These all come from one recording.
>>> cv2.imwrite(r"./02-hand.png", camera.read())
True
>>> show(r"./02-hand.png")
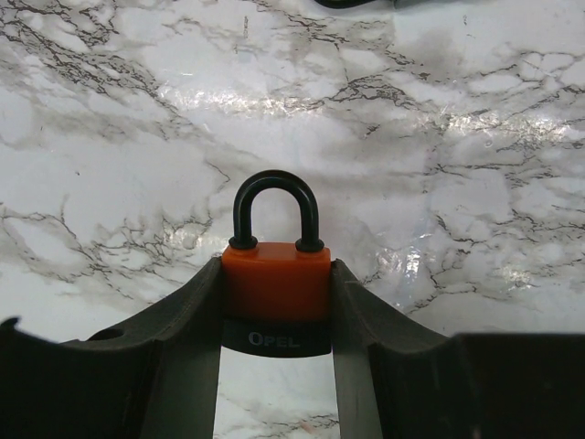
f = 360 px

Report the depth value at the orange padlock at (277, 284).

5.2 in

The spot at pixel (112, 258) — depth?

8.8 in

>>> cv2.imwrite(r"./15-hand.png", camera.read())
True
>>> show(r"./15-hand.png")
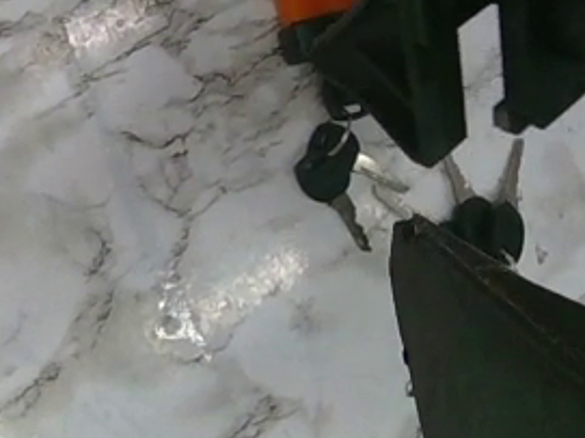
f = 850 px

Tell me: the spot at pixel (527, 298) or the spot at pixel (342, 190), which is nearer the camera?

The spot at pixel (527, 298)

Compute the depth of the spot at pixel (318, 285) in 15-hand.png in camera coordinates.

14.9 in

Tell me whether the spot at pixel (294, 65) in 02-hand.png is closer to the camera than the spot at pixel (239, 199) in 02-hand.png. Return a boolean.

False

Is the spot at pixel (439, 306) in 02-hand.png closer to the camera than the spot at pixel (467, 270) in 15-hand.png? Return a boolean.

False

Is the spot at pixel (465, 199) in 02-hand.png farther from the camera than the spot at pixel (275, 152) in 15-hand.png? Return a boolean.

False

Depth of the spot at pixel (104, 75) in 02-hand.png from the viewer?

7.7 in

